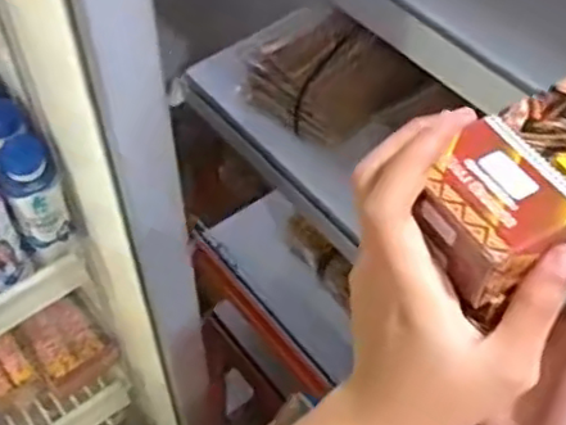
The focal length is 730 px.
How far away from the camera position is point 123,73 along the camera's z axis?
407mm

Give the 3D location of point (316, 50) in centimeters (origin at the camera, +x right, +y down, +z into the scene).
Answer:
(2.9, -15.0, 69.7)

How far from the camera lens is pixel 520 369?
0.297 metres

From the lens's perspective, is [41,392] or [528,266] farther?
[41,392]

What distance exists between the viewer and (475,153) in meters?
0.293

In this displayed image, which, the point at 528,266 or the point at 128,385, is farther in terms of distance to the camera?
the point at 128,385

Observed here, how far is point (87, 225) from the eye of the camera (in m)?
0.688

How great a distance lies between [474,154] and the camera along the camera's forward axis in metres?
0.293

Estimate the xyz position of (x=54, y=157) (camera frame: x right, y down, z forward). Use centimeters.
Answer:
(-19.6, -4.8, 61.1)

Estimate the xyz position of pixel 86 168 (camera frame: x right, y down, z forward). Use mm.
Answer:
(-177, -39, 643)

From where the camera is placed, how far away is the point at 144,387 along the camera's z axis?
904 mm

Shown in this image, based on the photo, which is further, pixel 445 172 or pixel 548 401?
pixel 548 401

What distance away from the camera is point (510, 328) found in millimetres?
294

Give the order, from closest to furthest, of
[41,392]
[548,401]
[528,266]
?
[528,266] < [548,401] < [41,392]

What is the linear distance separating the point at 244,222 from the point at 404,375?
77.1 centimetres

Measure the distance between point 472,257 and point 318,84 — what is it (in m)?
0.445

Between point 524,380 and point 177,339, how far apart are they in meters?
0.410

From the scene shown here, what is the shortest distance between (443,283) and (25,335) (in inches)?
28.41

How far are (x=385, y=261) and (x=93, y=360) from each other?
0.672 metres

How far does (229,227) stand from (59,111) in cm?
49.7

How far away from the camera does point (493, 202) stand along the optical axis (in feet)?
0.916

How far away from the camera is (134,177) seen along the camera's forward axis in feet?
1.550

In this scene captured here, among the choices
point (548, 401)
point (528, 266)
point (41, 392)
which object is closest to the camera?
point (528, 266)
